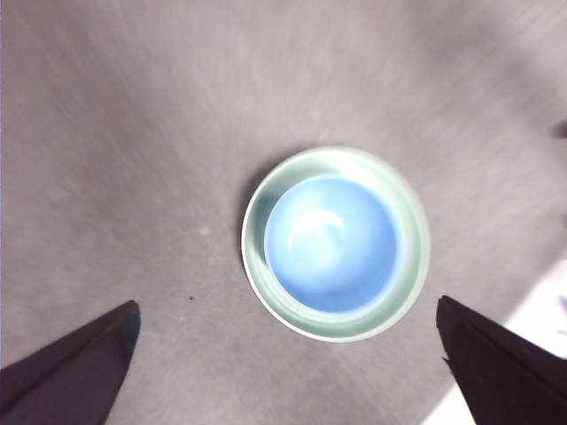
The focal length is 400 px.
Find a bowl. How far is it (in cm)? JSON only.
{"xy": [335, 232], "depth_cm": 44.6}
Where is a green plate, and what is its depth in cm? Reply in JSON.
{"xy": [361, 167], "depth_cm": 45.3}
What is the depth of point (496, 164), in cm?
49.6
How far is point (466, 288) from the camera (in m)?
0.46
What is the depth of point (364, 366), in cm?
42.4
